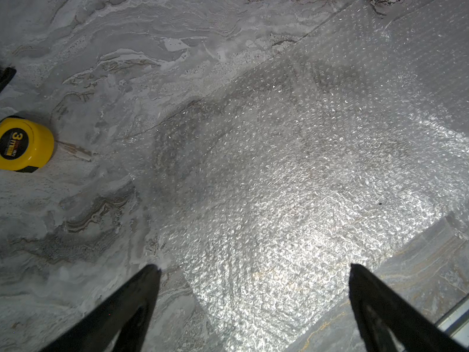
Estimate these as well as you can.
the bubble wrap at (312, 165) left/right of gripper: Right
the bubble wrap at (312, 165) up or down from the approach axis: Down
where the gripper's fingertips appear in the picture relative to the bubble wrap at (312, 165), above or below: Below
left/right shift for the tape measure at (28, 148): Left by 26 cm
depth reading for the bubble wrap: 27 cm
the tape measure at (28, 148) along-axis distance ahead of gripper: 15 cm
